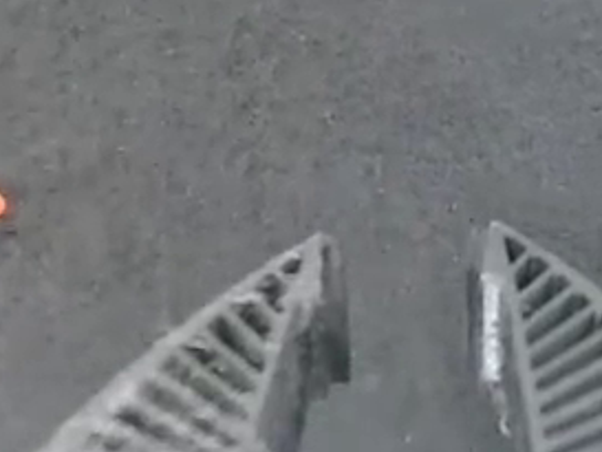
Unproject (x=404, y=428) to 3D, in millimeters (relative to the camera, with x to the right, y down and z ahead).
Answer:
(18, 35, 178)

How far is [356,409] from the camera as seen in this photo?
179 mm

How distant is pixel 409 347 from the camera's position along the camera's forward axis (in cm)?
18.4

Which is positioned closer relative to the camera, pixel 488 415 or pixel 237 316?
pixel 237 316

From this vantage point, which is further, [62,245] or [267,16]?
[267,16]

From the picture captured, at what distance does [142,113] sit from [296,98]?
31 mm

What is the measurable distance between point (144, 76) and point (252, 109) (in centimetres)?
2.3

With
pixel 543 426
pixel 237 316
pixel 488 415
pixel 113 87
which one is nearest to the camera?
pixel 543 426

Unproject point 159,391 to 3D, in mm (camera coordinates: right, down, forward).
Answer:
(-14, 16, 106)

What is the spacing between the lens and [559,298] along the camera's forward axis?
0.381 feet

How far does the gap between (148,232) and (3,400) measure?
37 millimetres

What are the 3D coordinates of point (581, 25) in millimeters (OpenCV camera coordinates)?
(61, -44, 213)

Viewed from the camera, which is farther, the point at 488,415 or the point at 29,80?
the point at 29,80

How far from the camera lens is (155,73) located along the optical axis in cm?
20.7

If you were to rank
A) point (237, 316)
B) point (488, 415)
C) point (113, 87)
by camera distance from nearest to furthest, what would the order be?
point (237, 316)
point (488, 415)
point (113, 87)

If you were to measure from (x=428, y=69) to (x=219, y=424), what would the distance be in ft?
0.403

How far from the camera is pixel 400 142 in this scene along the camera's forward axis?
0.201m

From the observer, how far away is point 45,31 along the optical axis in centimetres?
21.1

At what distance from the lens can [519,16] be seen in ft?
0.702

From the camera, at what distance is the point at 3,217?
0.637ft

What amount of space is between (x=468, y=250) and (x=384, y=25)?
55 millimetres

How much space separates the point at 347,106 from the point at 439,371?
57 mm

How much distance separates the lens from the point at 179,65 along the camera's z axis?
20.8 cm
